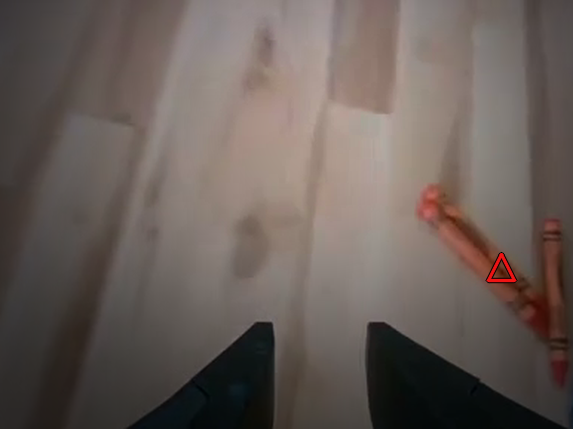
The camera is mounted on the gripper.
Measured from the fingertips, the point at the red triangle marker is 18 cm away.
